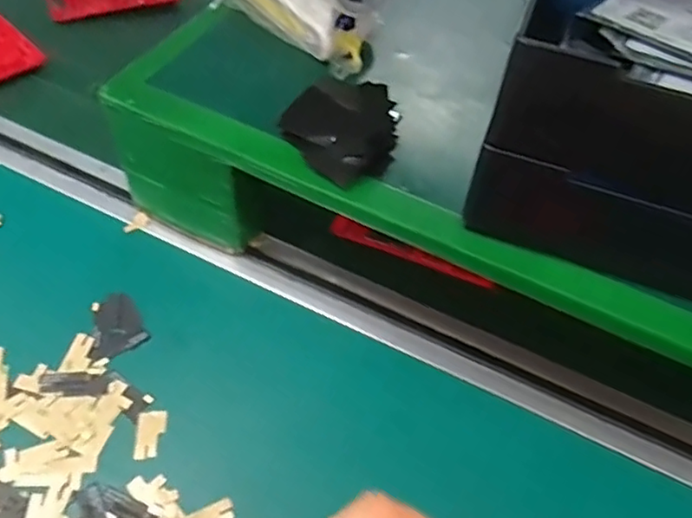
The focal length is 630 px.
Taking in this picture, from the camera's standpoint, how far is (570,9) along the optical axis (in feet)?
1.05

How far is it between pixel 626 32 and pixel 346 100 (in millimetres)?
159

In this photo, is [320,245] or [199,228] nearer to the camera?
[199,228]

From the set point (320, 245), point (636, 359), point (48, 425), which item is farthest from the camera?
point (636, 359)

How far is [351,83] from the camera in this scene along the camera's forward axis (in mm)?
396

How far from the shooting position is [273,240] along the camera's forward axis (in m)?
0.44

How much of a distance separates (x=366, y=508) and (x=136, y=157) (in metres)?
0.27

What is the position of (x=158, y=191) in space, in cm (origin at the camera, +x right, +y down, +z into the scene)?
(-12.6, -4.5, 41.8)

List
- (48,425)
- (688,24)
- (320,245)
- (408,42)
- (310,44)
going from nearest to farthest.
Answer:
(688,24) → (48,425) → (310,44) → (408,42) → (320,245)

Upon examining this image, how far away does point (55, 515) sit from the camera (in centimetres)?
32.6

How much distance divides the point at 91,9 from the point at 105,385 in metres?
0.40

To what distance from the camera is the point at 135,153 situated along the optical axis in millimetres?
395

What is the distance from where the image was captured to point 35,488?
13.13 inches

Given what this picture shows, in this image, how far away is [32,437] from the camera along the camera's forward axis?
0.35 metres

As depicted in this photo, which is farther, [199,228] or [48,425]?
[199,228]

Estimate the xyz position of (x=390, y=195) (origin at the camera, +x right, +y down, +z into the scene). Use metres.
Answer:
(0.024, -0.034, 0.336)

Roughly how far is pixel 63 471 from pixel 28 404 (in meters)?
0.05

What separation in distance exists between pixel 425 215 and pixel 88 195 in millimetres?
269

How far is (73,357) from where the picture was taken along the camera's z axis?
14.97 inches

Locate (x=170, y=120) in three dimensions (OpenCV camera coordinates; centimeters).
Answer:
(-10.1, -8.0, 36.1)

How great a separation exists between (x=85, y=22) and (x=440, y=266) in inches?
16.78

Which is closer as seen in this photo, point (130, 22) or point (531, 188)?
point (531, 188)

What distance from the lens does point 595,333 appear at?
22.82 inches
